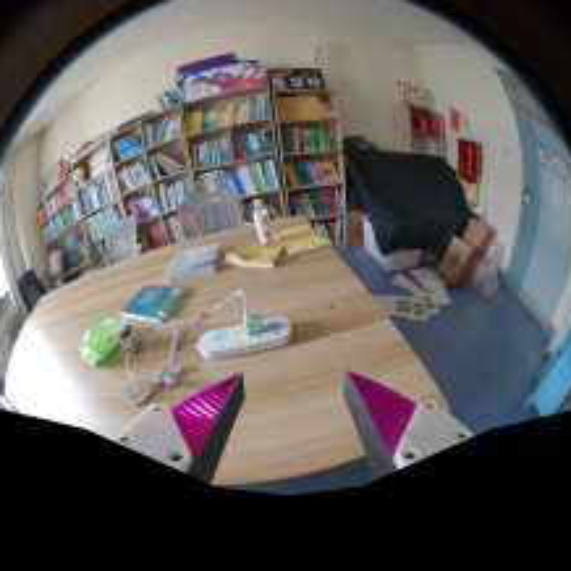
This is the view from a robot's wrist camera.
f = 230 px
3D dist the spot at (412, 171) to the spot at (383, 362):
86.0 inches
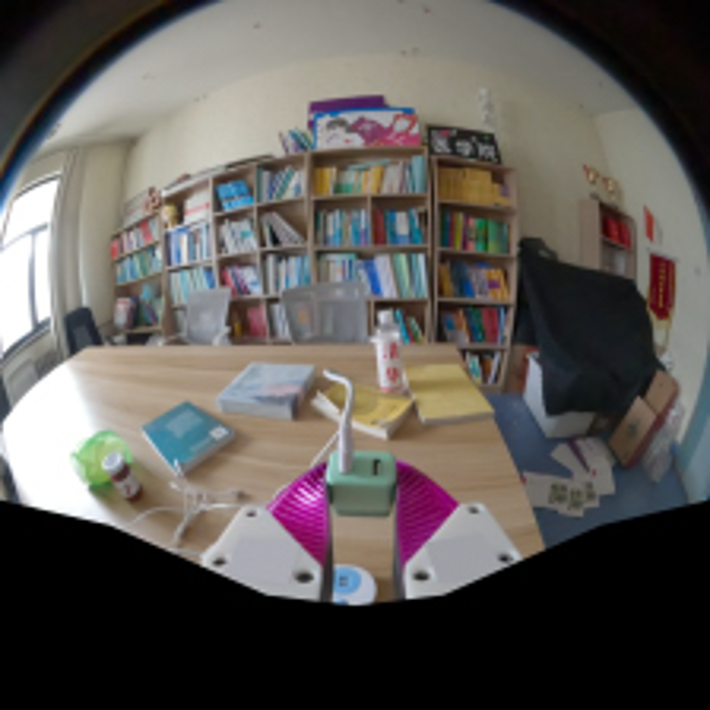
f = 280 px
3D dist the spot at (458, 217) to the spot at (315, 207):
38.9 inches
